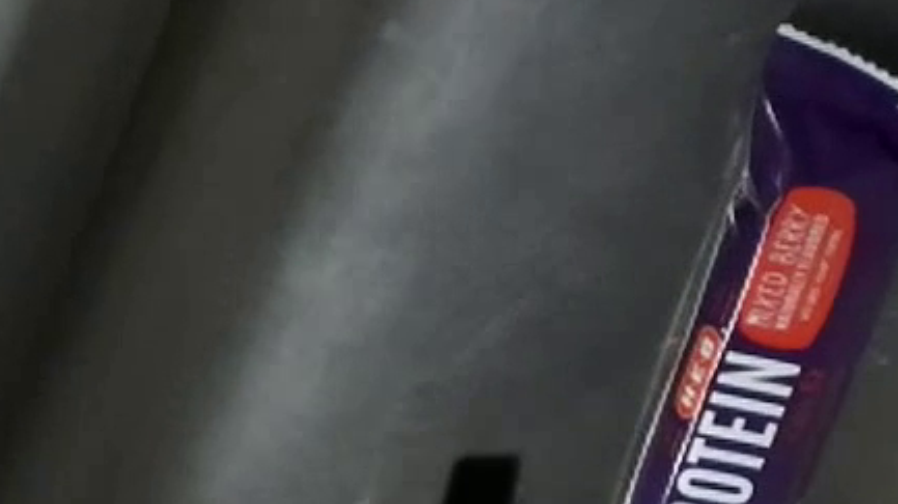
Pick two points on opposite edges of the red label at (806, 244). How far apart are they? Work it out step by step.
Actual size ≈ 3.7 cm
Edges: (769, 347), (827, 189)
Size in pixels = sqrt((827 - 769)^2 + (347 - 189)^2) = 168 px
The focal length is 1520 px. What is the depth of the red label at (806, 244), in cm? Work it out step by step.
Distance = focal length * actual size / size in pixels = 1520 * 3.7 / 168 = 33.5 cm
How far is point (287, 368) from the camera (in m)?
0.324
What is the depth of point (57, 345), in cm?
30.0
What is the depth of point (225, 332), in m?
0.315
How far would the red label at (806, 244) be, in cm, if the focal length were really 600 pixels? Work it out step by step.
Distance = focal length * actual size / size in pixels = 600 * 3.7 / 168 = 13.2 cm
